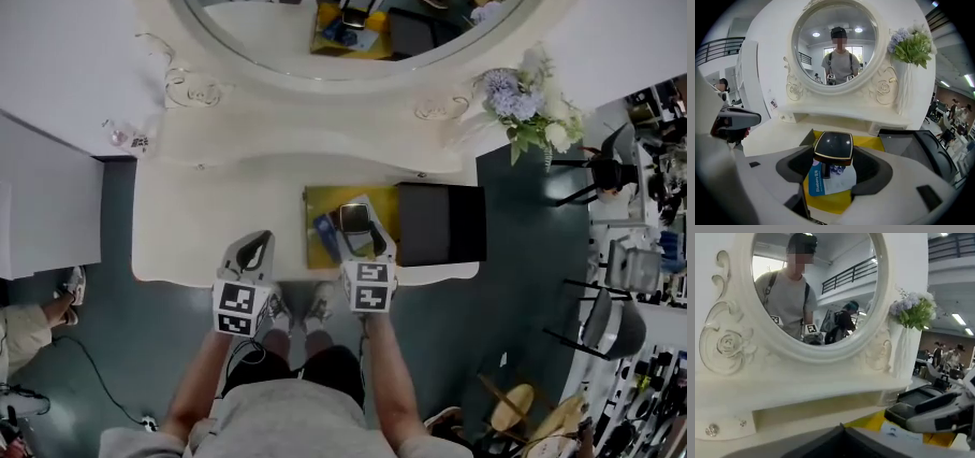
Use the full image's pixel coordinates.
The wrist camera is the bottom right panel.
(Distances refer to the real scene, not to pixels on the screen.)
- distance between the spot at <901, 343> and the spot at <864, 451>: 19.4 inches.
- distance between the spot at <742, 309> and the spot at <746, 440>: 11.6 inches.
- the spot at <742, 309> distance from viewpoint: 10.5 inches.
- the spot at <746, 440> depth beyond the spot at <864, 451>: 5.0 inches.
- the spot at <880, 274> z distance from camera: 18.7 inches.
